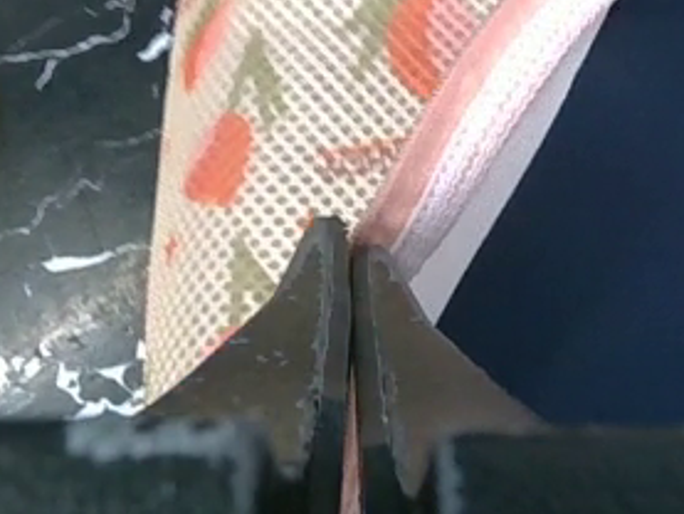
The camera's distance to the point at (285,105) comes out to 8.5 in.
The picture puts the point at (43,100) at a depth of 11.3 in.
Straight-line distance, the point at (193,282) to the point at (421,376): 5.1 in.
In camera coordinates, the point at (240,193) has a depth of 8.5 in.
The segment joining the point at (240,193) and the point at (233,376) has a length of 4.9 in.
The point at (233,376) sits 3.8 in from the camera.
